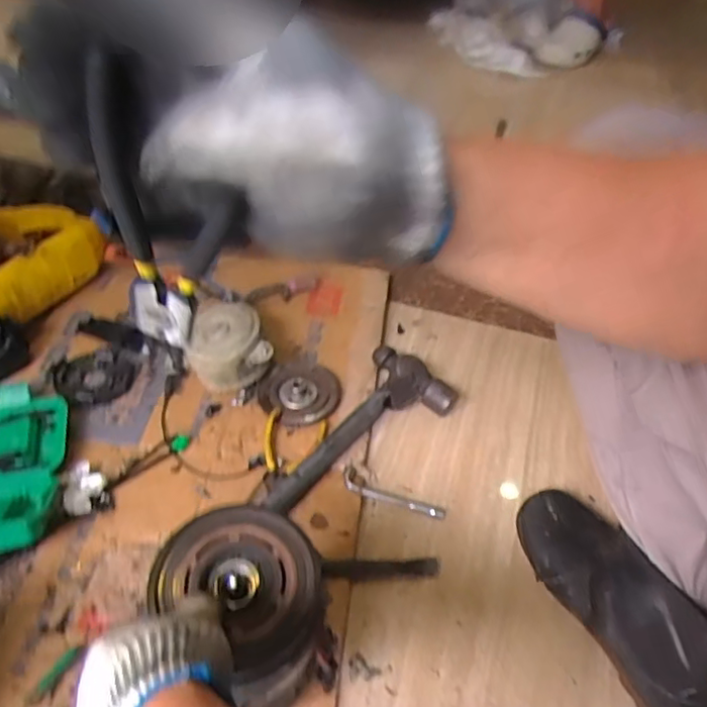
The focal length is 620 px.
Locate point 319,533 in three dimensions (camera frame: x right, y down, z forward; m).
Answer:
(-0.036, 0.191, 0.658)

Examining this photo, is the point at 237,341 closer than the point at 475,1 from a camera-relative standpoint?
Yes

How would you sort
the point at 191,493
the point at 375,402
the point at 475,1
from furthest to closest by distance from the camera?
the point at 475,1, the point at 375,402, the point at 191,493

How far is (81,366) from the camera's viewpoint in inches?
31.29

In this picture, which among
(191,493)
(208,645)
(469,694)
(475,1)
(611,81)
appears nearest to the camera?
(208,645)

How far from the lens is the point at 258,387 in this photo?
78.1 centimetres

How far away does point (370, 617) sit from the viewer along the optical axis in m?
0.609

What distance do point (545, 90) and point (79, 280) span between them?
134.5 centimetres

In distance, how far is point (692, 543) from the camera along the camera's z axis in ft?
1.543

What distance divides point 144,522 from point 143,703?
15.54 inches

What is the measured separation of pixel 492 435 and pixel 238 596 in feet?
1.462

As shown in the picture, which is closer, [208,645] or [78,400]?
[208,645]

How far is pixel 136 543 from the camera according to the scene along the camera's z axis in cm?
63.9

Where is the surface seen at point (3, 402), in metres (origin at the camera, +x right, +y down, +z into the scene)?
(-0.403, 0.056, 0.717)

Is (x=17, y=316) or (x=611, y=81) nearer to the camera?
(x=17, y=316)

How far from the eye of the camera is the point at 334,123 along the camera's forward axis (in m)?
0.208

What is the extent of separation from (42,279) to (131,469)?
11.51 inches

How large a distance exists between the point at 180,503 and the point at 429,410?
1.039 ft

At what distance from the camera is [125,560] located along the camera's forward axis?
0.626m

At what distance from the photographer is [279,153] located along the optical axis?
0.202 meters

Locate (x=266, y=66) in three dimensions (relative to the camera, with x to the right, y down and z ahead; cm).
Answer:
(-2.8, -9.3, 20.3)

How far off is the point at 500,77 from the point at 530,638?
150.5cm

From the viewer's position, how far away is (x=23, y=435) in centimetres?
68.8
